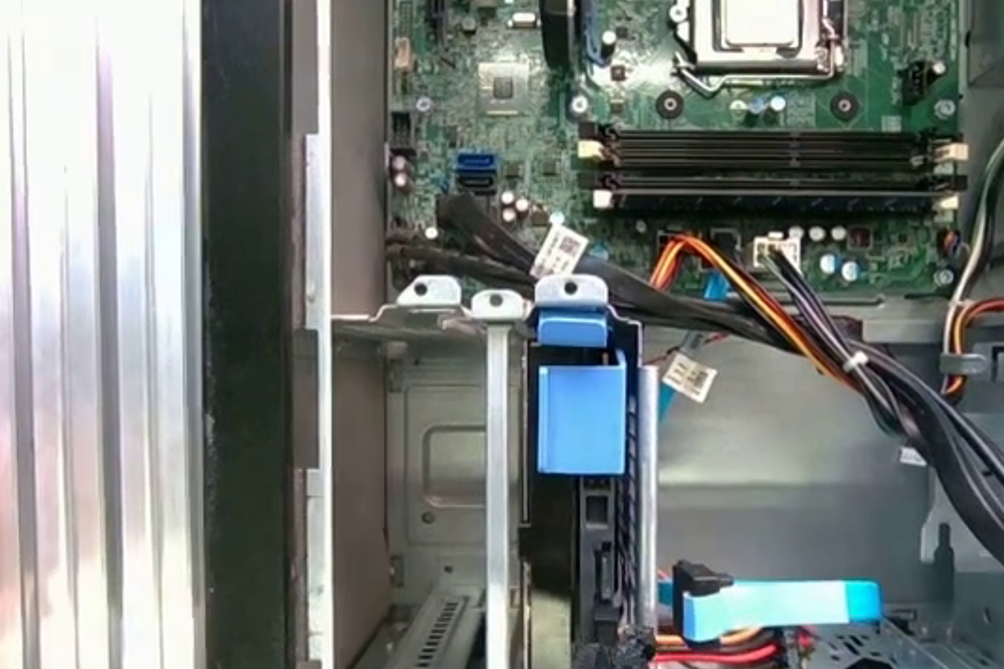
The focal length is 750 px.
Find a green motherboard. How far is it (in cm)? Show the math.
Location: (475, 85)
Edges: (390, 110), (955, 110)
Size in the image = 955 - 390 = 565 px
True size ~ 24.2 cm
Distance from the camera = focal length * true size / size in the image = 750 * 24.2 / 565 = 32.1 cm
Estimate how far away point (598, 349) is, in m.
0.186
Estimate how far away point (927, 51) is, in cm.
31.9
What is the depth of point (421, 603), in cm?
33.5
